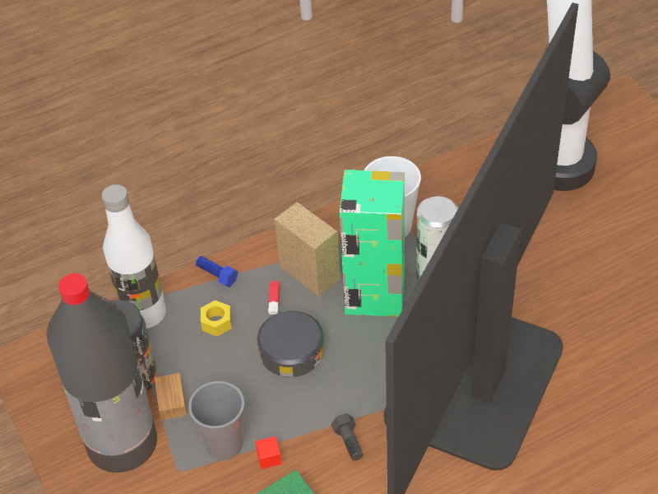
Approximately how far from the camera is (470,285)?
138.4 cm

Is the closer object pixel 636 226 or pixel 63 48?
pixel 636 226

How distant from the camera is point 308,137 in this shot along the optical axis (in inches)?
117.31

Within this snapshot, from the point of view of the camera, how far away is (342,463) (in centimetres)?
154.8

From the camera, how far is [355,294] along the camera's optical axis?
165.6 centimetres

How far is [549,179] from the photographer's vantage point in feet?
5.325

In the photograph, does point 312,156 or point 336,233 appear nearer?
point 336,233

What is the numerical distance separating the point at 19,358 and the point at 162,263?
1.092m

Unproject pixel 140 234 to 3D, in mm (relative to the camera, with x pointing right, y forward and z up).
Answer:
(-233, 1582, 16)

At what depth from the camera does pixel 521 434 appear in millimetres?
1551

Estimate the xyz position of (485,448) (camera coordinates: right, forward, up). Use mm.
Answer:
(188, 1541, -242)

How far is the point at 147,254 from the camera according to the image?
159.8 cm

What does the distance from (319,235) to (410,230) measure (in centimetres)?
17.7

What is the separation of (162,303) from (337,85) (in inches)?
59.03

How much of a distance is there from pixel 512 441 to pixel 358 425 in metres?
0.189

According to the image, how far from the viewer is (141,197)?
288.1 centimetres

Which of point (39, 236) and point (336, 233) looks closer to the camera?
point (336, 233)
